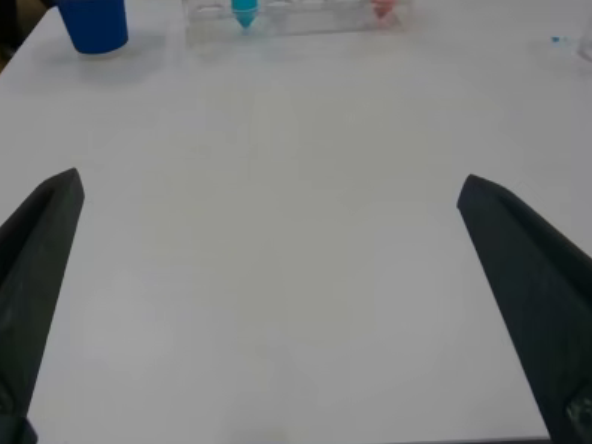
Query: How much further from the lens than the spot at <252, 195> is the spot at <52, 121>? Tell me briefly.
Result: My estimate is 0.061 metres.
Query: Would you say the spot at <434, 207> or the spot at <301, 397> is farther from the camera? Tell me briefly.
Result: The spot at <434, 207>, it's more distant.
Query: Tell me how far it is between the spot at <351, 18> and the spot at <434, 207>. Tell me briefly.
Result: Just about 0.284 metres.
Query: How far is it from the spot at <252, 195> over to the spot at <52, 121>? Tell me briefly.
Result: About 0.204 metres apart.
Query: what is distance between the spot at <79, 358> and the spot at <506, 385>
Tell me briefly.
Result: approx 0.210 metres
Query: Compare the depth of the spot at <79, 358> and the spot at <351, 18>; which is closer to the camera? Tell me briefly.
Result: That would be the spot at <79, 358>.
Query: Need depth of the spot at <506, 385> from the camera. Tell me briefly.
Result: The camera is 0.242 metres from the spot at <506, 385>.
